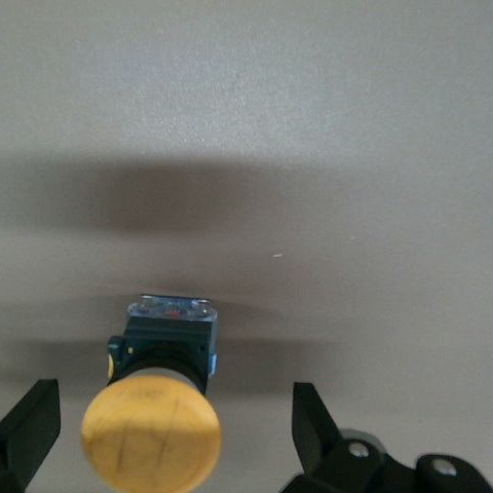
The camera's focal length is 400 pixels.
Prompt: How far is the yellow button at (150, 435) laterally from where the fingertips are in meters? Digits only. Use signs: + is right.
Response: -0.004

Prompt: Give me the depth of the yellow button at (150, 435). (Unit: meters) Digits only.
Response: 0.104

